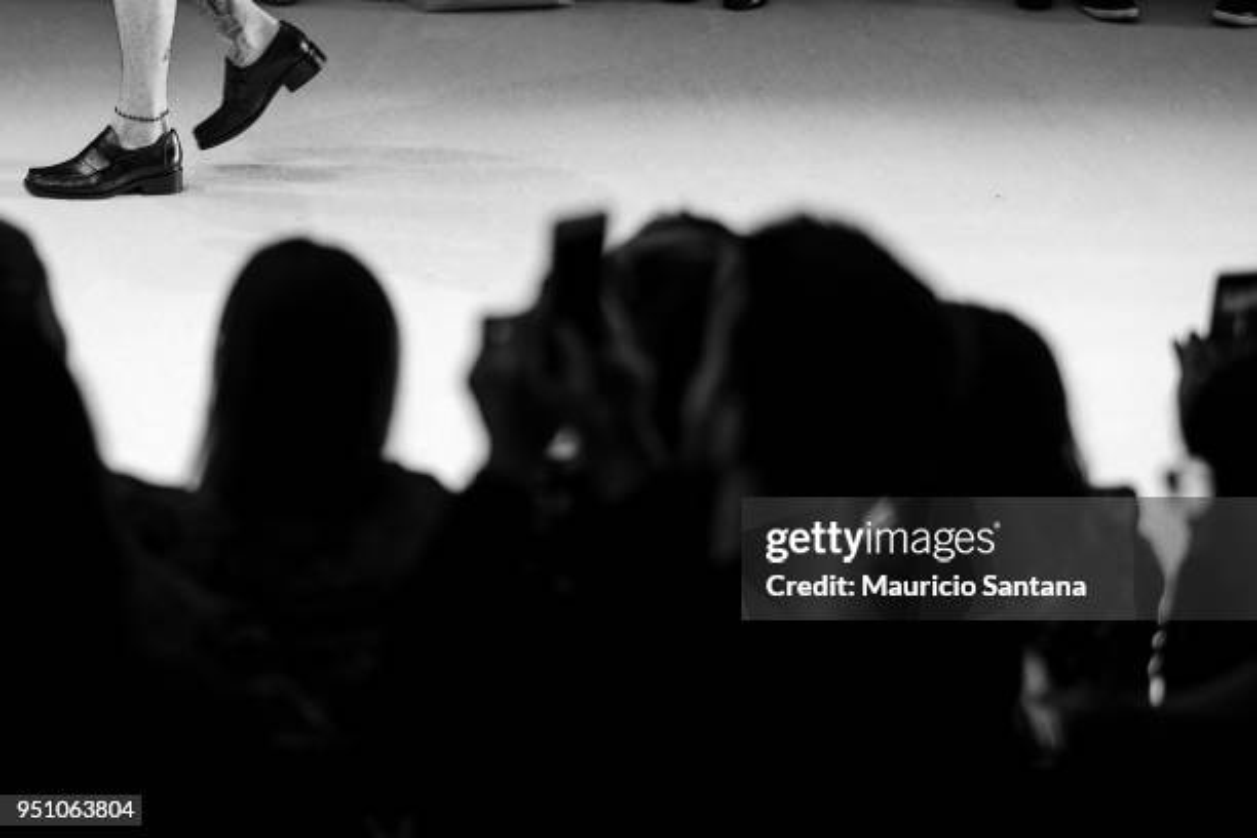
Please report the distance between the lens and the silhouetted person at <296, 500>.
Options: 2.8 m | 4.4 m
2.8 m
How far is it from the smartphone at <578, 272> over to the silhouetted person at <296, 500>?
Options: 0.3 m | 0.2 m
0.3 m
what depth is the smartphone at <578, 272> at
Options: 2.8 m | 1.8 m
2.8 m
